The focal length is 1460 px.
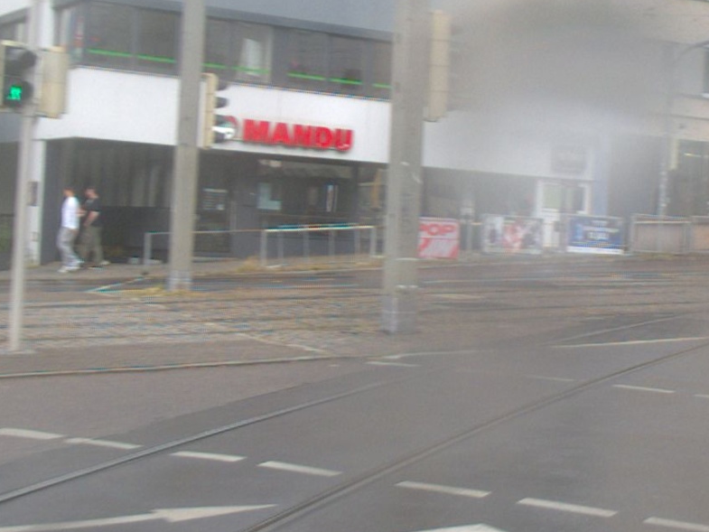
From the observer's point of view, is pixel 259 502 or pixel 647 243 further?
pixel 647 243

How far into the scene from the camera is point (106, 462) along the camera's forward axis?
850 cm

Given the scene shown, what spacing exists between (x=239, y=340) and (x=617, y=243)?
23875 mm

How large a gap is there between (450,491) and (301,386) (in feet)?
13.8

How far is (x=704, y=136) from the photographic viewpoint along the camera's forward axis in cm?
4261

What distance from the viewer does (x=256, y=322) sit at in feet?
56.8

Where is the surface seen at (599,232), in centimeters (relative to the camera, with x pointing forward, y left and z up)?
(3693, -624, 80)

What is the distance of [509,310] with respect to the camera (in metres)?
18.8

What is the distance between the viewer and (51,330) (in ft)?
53.6

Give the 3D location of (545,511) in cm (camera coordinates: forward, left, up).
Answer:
(724, -95, -115)

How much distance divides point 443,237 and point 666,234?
23.5 ft

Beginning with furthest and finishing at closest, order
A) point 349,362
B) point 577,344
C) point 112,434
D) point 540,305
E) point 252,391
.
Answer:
point 540,305 > point 577,344 > point 349,362 > point 252,391 > point 112,434

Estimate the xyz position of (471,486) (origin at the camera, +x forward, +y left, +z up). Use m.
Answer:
(7.73, -0.61, -1.11)

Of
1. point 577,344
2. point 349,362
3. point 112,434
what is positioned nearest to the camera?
point 112,434

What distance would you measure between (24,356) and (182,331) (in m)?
2.95

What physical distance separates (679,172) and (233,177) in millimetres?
13682

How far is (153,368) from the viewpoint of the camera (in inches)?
492

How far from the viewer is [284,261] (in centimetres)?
3321

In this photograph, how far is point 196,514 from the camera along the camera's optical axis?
7.14 meters

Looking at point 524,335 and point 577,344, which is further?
point 524,335

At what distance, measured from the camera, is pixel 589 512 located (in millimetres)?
7240

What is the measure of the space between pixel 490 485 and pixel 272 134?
2807 centimetres

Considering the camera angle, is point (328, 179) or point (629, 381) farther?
point (328, 179)
